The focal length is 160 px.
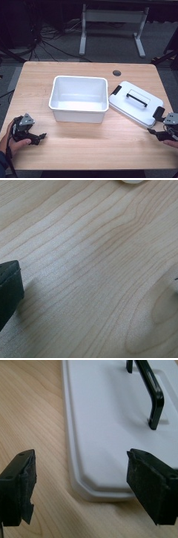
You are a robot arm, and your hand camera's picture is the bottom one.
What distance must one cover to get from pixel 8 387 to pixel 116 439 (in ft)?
0.48

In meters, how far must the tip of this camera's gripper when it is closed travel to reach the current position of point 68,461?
0.05

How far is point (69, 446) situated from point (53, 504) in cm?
5.6

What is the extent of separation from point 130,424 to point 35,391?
12.4 cm

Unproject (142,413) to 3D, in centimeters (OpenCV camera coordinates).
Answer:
(5.9, -4.0, 19.0)

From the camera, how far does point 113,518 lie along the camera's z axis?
6.03 inches

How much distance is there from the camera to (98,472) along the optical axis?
13.7 centimetres

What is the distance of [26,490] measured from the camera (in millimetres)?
73

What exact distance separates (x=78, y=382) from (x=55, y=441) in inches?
3.00

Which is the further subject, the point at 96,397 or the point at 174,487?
the point at 96,397

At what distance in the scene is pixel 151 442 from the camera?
6.73 inches

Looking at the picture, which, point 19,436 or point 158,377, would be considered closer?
point 19,436

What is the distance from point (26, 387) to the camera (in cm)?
20.0

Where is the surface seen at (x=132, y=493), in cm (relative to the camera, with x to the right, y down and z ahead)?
(3.8, 4.0, 14.8)

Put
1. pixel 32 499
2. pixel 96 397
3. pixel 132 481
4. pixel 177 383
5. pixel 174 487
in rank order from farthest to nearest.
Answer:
pixel 177 383
pixel 96 397
pixel 32 499
pixel 132 481
pixel 174 487

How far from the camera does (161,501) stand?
0.07 meters

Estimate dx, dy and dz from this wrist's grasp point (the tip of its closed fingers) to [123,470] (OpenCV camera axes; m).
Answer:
(0.036, 0.011, 0.033)

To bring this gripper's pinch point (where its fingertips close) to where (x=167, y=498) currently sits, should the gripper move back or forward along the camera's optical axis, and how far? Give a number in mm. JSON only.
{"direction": "back", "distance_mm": 40}

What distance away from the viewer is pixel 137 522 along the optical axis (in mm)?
159

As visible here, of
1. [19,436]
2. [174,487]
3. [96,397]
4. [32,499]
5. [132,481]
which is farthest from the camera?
[96,397]

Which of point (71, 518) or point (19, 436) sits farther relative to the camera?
point (19, 436)

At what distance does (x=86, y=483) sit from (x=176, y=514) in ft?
0.25

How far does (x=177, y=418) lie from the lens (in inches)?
8.33

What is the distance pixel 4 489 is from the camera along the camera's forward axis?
0.06 m

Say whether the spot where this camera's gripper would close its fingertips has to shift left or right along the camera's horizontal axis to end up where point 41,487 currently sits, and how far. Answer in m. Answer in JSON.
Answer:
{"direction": "left", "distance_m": 0.038}

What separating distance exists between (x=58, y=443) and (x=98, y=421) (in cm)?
4.8

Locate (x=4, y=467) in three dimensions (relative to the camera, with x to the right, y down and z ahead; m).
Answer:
(-0.081, 0.017, 0.143)
